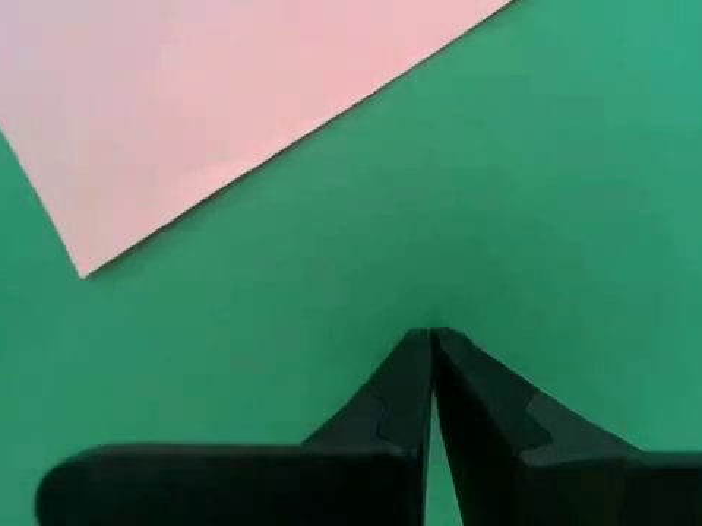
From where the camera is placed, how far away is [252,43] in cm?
11.2

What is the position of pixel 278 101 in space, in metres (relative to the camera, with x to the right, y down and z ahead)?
(-0.017, -0.038, 0.111)

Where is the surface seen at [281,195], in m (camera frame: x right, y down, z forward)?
(-0.016, -0.016, 0.112)

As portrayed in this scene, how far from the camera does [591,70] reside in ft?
0.339

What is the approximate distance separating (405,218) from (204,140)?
51 millimetres

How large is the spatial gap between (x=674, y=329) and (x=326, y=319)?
0.260ft

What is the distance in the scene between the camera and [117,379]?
118mm

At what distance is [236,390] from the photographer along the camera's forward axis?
0.375ft

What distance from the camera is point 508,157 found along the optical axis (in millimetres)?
106

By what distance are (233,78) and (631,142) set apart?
0.092 m

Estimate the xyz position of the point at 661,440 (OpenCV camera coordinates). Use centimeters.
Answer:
(7.1, 4.1, 10.4)

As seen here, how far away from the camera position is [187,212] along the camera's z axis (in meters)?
0.114

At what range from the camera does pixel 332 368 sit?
0.111 meters

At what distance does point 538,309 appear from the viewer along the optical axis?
106mm

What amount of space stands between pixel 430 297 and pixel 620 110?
6.0 centimetres

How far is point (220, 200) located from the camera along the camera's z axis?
0.114 m

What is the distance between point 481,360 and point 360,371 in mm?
36

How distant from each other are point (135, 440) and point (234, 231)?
0.057 m
